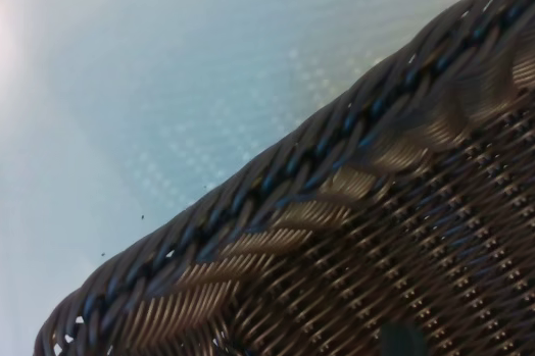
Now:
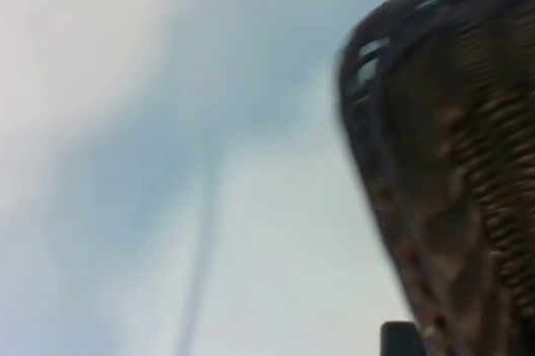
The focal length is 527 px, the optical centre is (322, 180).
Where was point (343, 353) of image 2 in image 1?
out of view
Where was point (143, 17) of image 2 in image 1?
out of view
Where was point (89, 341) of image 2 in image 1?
out of view
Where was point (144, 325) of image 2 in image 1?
out of view
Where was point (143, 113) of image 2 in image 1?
out of view
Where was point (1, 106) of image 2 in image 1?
out of view
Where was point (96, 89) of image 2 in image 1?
out of view
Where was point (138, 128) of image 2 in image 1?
out of view
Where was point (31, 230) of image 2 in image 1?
out of view
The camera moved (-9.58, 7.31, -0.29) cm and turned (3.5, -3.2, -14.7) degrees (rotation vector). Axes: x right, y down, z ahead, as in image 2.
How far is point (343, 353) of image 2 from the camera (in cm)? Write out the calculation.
Match in image 1: out of view, so can't triangulate
Estimated depth: about 29.8 cm
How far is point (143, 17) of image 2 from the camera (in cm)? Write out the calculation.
Match in image 1: out of view, so can't triangulate
Estimated depth: about 30.0 cm
